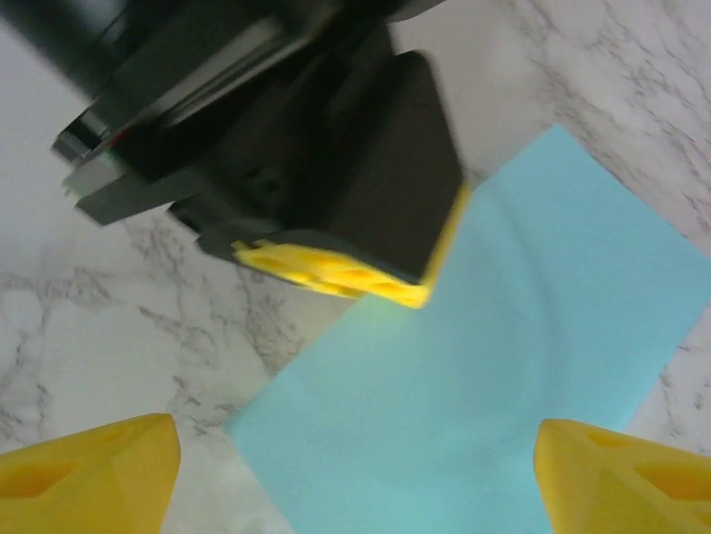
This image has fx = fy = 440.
1. Estimate depth: point column 631, row 310. Answer in cm. No need to be exact.
Approximately 18 centimetres.
2. Estimate depth: point column 82, row 18. Answer in cm. No need to be exact.
Approximately 6 centimetres.
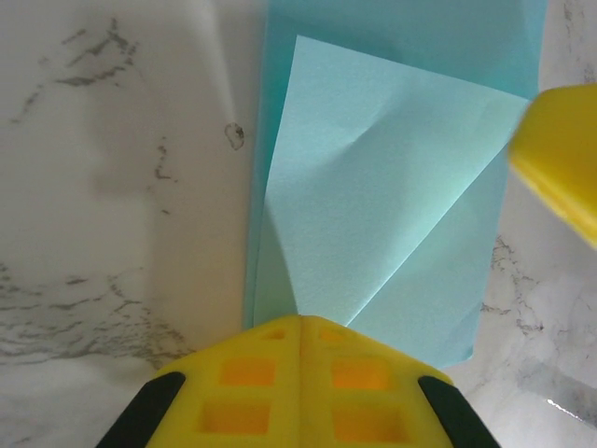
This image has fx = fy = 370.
3. Estimate depth: point column 201, row 152. Answer in cm. No need to be exact.
Approximately 7 centimetres.
4. Estimate depth: point column 565, row 197. Answer in cm. No need to be exact.
Approximately 7 centimetres.
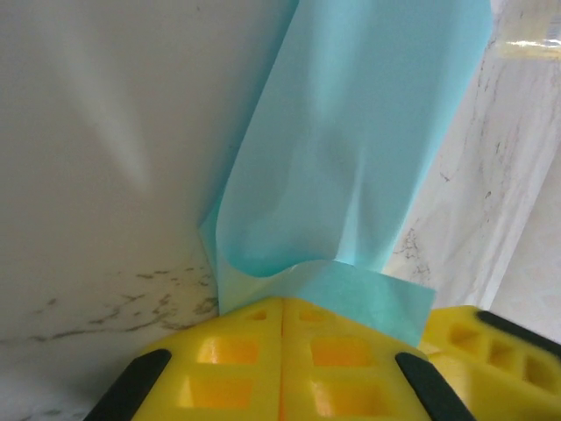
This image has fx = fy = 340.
5. Estimate depth: point column 441, row 243. Answer in cm. No need to be exact.
Approximately 20 centimetres.
6. Estimate depth: point column 199, row 361. Answer in cm. No need to be exact.
Approximately 6 centimetres.
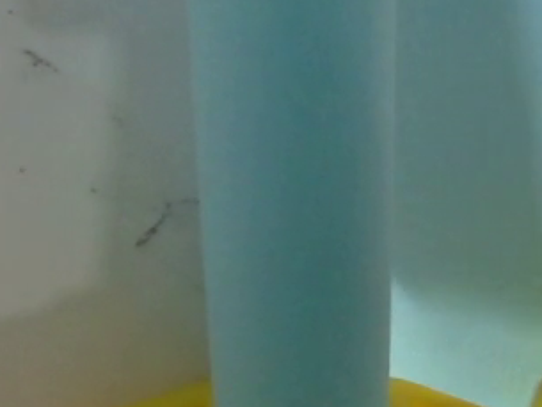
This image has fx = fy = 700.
7. Estimate depth: point column 95, row 183. Answer in cm. No need to be exact.
Approximately 8 centimetres.
8. Estimate depth: point column 418, row 157. Answer in cm. No need to be exact.
Approximately 10 centimetres.
